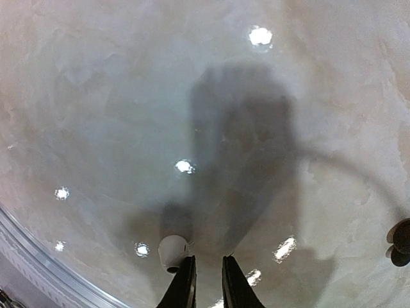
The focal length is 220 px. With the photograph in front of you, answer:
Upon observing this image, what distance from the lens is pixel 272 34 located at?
6.6cm

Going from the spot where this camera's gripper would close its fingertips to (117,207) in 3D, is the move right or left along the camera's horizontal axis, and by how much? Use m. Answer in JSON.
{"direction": "left", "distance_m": 0.047}

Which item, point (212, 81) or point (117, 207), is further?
point (117, 207)

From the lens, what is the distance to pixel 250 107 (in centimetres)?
7.6

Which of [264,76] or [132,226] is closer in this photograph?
[264,76]

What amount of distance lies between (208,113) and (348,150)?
57 mm

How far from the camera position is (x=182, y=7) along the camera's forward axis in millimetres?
69

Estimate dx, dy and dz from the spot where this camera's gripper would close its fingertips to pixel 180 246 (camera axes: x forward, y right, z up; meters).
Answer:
(0.004, -0.013, 0.008)

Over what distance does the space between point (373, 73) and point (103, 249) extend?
16.6 cm

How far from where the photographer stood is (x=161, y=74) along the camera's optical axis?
0.08m

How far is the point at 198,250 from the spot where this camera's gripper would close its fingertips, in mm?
11

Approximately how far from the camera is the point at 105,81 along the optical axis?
0.08 metres

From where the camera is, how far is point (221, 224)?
0.09 metres

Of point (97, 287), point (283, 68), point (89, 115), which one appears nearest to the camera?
point (283, 68)

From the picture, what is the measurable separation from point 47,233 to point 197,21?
17.5 centimetres

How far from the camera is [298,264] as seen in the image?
0.309 feet

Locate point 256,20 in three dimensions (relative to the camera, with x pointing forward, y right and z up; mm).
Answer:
(66, 18, 46)

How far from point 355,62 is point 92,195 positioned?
13.6cm

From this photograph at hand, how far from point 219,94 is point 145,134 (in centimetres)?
3.5

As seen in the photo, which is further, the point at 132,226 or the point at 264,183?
the point at 132,226

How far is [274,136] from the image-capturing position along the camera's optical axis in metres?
0.08

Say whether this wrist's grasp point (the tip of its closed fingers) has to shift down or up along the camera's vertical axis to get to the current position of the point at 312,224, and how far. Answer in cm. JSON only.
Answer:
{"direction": "up", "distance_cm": 2.1}

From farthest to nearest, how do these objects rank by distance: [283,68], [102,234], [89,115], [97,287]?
1. [97,287]
2. [102,234]
3. [89,115]
4. [283,68]

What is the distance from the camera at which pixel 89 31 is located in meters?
0.08

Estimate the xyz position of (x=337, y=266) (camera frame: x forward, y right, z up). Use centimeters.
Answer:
(9.1, 7.0, -6.0)

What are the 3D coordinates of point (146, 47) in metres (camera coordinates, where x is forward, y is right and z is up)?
(0.076, -0.023, 0.041)

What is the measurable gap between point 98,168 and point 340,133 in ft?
0.35
